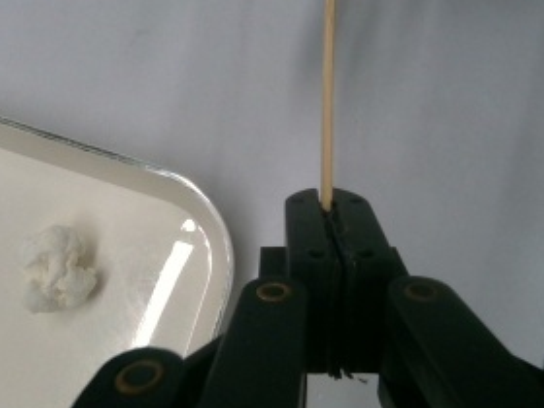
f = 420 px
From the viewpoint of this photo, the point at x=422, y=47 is 5.9 inches away.
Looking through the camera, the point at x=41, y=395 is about 5.5 inches away.
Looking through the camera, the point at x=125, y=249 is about 5.7 inches away.
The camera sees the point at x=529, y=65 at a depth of 5.9 inches.
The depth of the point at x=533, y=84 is 5.8 inches.
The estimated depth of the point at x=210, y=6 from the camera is 6.1 inches.
